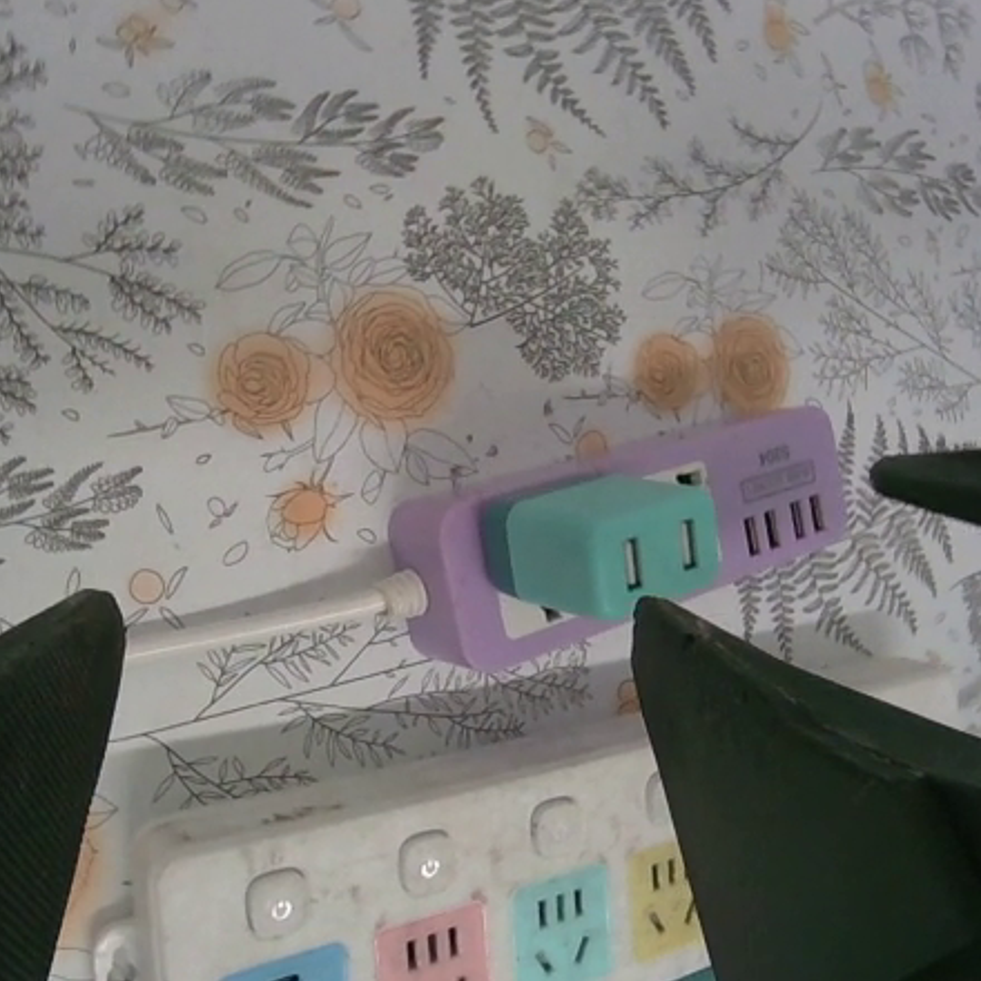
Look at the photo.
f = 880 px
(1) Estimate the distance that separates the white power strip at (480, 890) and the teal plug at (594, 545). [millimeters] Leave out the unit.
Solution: 108
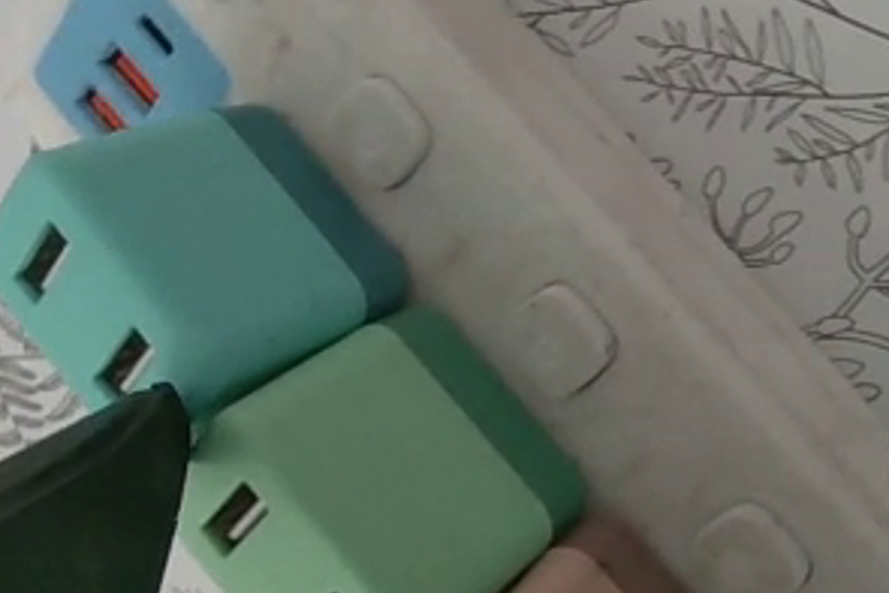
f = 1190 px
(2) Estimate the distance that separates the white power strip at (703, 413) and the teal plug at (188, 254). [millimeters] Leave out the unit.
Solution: 72
